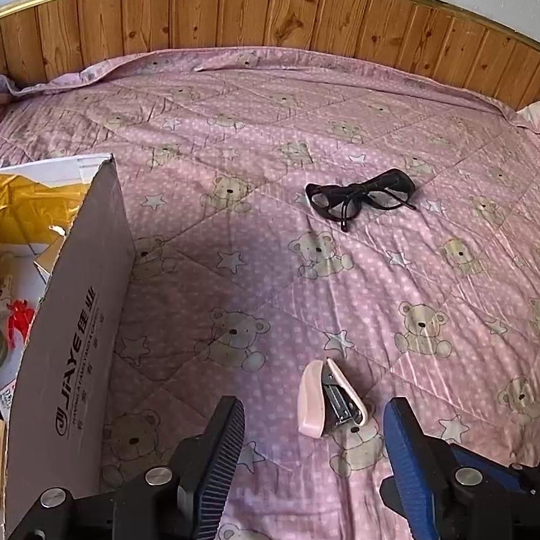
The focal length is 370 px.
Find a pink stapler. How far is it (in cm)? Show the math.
Location: (328, 402)
Opposite edges: (313, 361), (334, 425)
Apparent size = √((334 − 313)² + (425 − 361)²) = 67 px
True size ≈ 5.3 cm
Distance from the camera = focal length × true size ÷ apparent size = 370 × 5.3 ÷ 67 = 29.3 cm
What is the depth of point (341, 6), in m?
0.52
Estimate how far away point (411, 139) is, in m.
0.56
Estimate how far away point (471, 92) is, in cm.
68.6
